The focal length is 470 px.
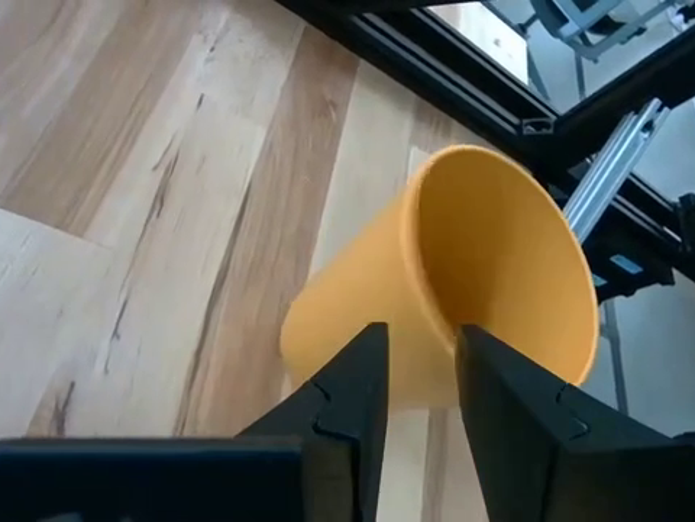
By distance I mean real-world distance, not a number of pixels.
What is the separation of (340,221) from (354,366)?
202 mm

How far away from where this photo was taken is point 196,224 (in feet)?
0.764

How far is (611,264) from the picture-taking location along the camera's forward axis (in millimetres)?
480

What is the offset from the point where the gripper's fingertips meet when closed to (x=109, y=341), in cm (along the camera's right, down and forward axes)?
(-11.4, 1.2, 8.7)

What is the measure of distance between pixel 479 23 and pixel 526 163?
6.27 inches

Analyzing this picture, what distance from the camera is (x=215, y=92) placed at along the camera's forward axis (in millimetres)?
268

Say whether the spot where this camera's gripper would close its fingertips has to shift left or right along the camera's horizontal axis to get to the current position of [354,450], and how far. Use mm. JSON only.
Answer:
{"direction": "left", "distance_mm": 19}

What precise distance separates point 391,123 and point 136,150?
173mm

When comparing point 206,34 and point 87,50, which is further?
point 206,34

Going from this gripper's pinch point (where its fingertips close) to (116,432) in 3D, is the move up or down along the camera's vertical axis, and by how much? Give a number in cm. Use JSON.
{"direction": "down", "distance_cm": 4.5}

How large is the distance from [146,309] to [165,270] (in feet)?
0.066

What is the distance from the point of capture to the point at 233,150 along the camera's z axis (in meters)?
0.260

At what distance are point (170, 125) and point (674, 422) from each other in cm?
226.1

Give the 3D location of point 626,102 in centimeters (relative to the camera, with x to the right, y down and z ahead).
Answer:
(20.5, -11.7, 32.8)

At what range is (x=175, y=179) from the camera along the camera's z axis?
0.777ft

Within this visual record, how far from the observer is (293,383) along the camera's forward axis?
224 mm

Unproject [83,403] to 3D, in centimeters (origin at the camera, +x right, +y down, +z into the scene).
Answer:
(-9.8, 5.3, 18.2)

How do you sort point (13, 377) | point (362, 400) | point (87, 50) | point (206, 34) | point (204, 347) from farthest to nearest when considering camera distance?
point (206, 34) > point (87, 50) > point (204, 347) > point (13, 377) > point (362, 400)

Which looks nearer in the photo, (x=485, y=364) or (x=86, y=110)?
(x=485, y=364)

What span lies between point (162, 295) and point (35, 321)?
4.6 cm

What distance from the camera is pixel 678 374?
197.4 cm

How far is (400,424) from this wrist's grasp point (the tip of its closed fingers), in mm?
152

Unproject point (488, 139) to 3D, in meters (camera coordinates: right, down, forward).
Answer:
(0.119, -0.102, 0.387)

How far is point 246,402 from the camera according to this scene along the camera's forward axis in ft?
0.694

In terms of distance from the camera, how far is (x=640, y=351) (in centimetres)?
188.0

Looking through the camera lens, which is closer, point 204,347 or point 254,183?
point 204,347

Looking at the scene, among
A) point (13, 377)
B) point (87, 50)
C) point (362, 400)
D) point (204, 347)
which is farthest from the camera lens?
point (87, 50)
